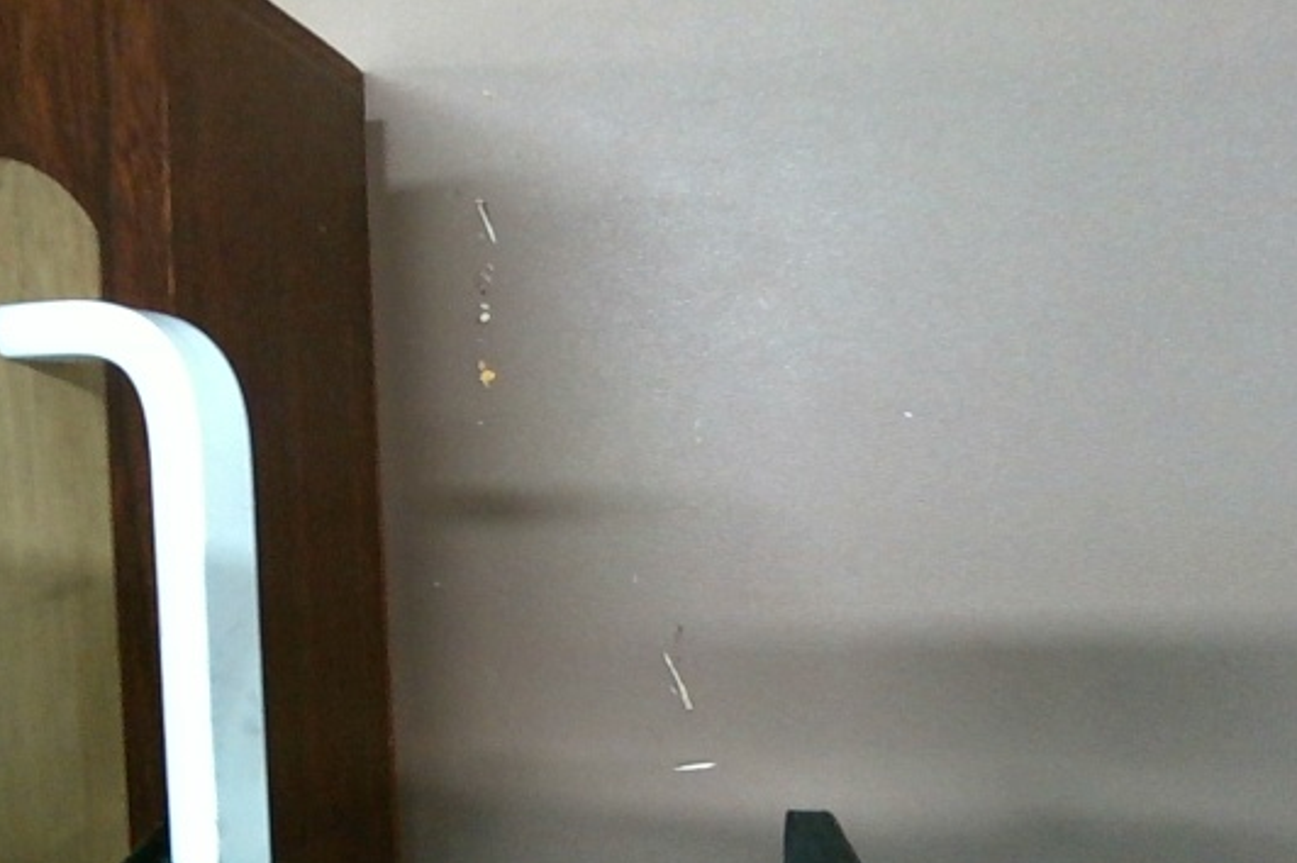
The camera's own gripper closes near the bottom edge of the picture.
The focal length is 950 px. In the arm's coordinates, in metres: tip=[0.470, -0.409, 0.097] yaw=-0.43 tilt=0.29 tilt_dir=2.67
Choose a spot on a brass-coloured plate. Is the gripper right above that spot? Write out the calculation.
Brass-coloured plate: at (10, 561)
Going straight down, the gripper lands at: (640, 666)
Offset right in the picture ~ -0.060 m
Offset up in the picture ~ 0.053 m
Picture right, in the arm's axes = (cos(yaw), sin(yaw)) = (cos(-0.43), sin(-0.43)) = (0.909, -0.417)
Picture up, in the arm's axes = (-sin(yaw), cos(yaw)) = (0.417, 0.909)
Move = offset right * picture right + offset up * picture up = -0.060 * (0.909, -0.417) + 0.053 * (0.417, 0.909) = (-0.032, 0.073) m
Goal = tip + move = (0.470, -0.409) + (-0.032, 0.073) = (0.438, -0.336) m
Length of the move = sqrt((-0.032)**2 + 0.073**2) = 0.080 m
Lined up (within 0.02 m)? 0.080 >= 0.02, so no
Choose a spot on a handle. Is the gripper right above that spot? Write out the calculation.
Handle: at (208, 613)
Going straight down, the gripper lands at: (640, 666)
Offset right in the picture ~ -0.023 m
Offset up in the picture ~ 0.048 m
Picture right, in the arm's axes = (cos(yaw), sin(yaw)) = (cos(-0.43), sin(-0.43)) = (0.909, -0.417)
Picture up, in the arm's axes = (-sin(yaw), cos(yaw)) = (0.417, 0.909)
Move = offset right * picture right + offset up * picture up = -0.023 * (0.909, -0.417) + 0.048 * (0.417, 0.909) = (-0.001, 0.053) m
Goal = tip + move = (0.470, -0.409) + (-0.001, 0.053) = (0.469, -0.356) m
Length of the move = sqrt((-0.001)**2 + 0.053**2) = 0.053 m
Lined up (within 0.02 m)? 0.053 >= 0.02, so no
